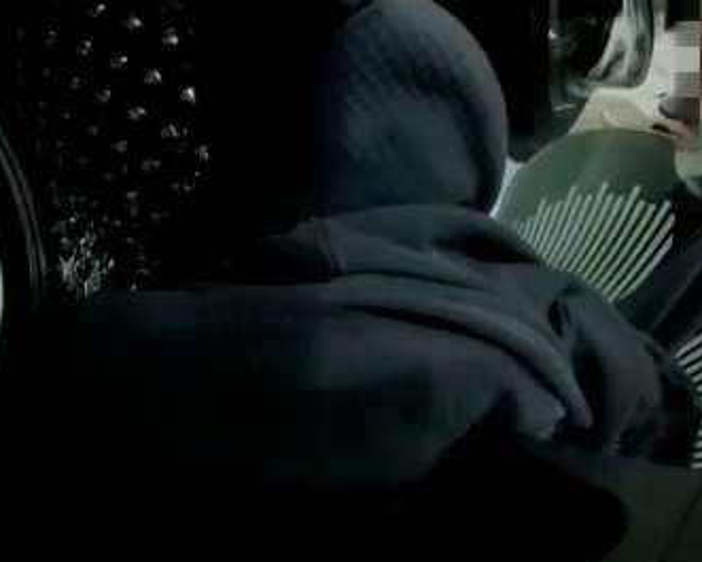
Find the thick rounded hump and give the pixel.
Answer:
[401,96]

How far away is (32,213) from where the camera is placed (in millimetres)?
260

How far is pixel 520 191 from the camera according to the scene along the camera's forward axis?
23.3cm

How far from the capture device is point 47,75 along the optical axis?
0.18 m

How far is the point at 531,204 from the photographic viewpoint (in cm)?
27.8

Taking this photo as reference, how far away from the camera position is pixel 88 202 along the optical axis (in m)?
0.25

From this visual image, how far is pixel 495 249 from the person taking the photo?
15.1cm

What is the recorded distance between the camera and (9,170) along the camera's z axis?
0.751 ft

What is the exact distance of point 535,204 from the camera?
282mm
